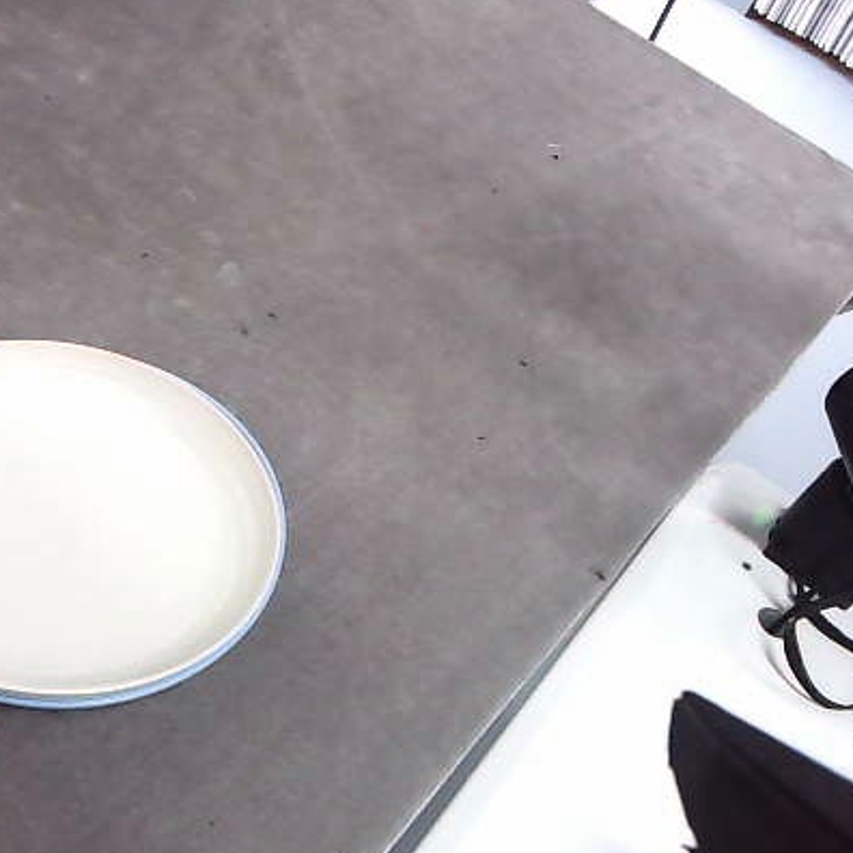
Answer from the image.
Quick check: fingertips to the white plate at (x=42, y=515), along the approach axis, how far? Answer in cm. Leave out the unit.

32.9

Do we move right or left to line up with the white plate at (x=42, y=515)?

left

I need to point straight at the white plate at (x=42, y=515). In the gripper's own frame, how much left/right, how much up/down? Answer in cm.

left: 14.0 / down: 10.4

